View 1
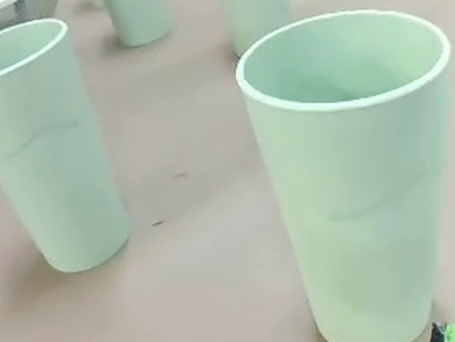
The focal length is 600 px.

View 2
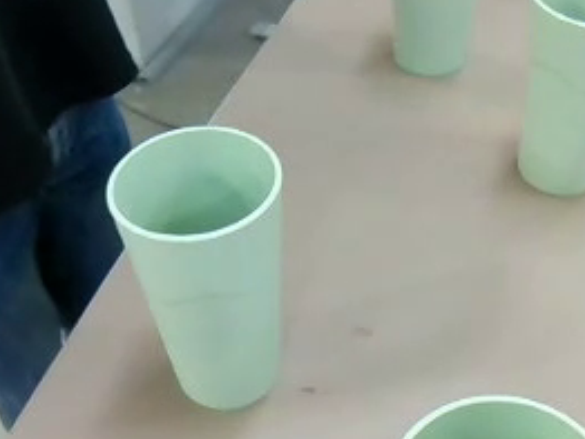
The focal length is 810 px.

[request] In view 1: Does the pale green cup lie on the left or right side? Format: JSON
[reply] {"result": "right"}
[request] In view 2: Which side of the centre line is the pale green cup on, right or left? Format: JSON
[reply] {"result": "left"}
